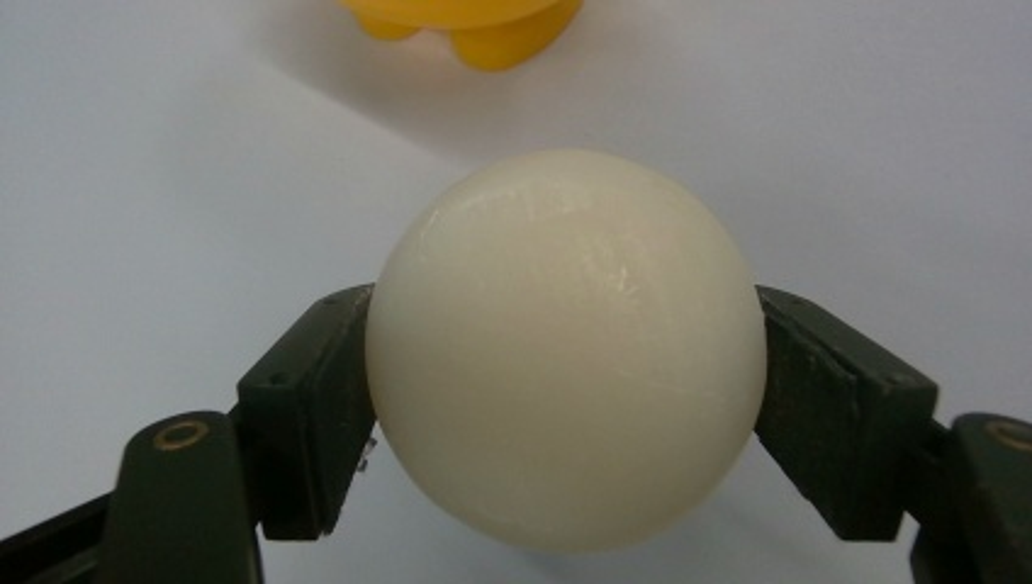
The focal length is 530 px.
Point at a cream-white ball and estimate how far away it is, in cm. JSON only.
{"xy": [568, 346], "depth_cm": 7.5}
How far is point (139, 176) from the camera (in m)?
0.20
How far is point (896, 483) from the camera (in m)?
0.07
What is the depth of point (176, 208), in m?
0.19
